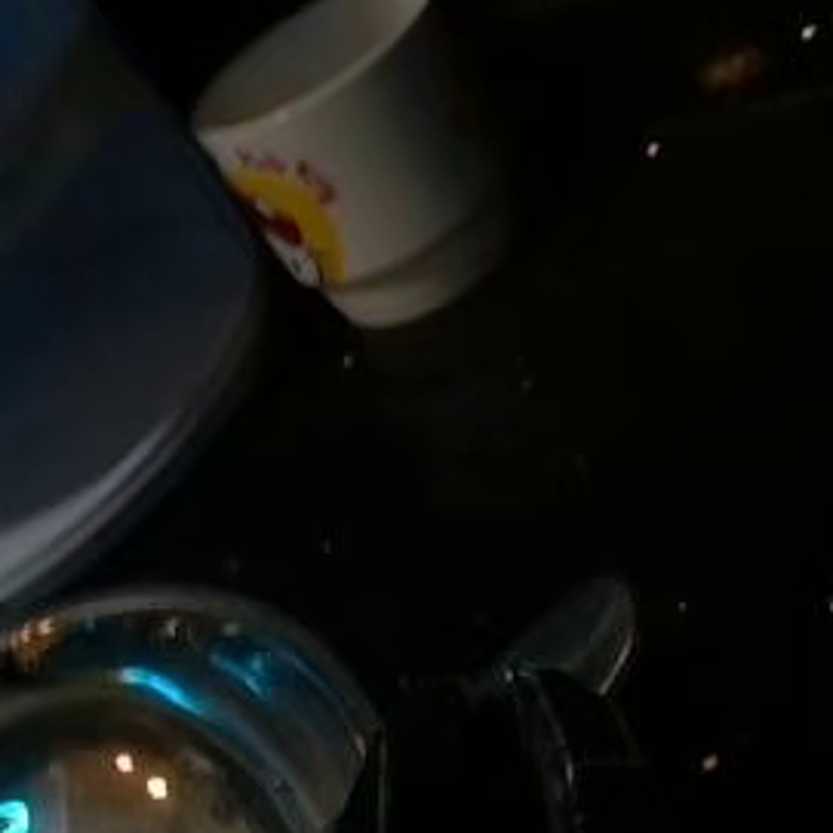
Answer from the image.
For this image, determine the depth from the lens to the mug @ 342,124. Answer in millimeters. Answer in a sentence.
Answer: The mug @ 342,124 lies at roughly 384 millimeters from the camera.
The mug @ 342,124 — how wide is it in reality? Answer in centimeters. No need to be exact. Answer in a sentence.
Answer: For the mug @ 342,124, the width is 8 centimeters.
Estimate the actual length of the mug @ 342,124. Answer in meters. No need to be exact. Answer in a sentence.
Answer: The true length of the mug @ 342,124, not its pixel size, is 0.11 meters.
